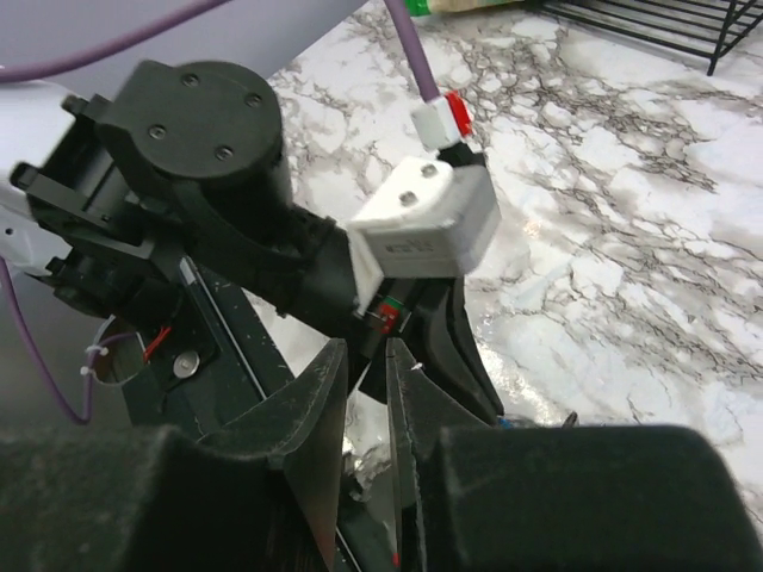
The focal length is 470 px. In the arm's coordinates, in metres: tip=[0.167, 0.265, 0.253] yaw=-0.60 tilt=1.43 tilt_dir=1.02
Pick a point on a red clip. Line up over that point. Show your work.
Red clip: at (457, 104)
Spot straight below the gripper: (478, 475)
Error right in the picture ~ 0.040 m (measured parallel to the ground, though from here the point appears left of the landing spot)
Error up in the picture ~ 0.096 m
Picture right, in the arm's axes = (cos(yaw), sin(yaw)) = (cos(-0.60), sin(-0.60)) = (0.825, -0.565)
Picture up, in the arm's axes = (-sin(yaw), cos(yaw)) = (0.565, 0.825)
Move = error right * picture right + error up * picture up = 0.040 * (0.825, -0.565) + 0.096 * (0.565, 0.825) = (0.087, 0.057) m
Goal = tip + move = (0.167, 0.265) + (0.087, 0.057) = (0.254, 0.322) m
Distance to move = sqrt(0.087**2 + 0.057**2) = 0.104 m
Already lined up (within 0.02 m)? 0.104 >= 0.02, so no
